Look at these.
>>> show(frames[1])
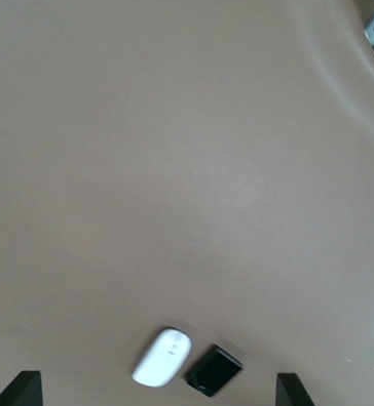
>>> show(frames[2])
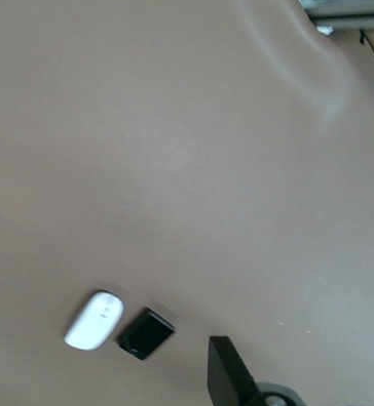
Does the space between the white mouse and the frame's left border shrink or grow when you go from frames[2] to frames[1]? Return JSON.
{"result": "grow"}

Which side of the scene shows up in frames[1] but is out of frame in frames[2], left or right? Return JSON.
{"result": "left"}

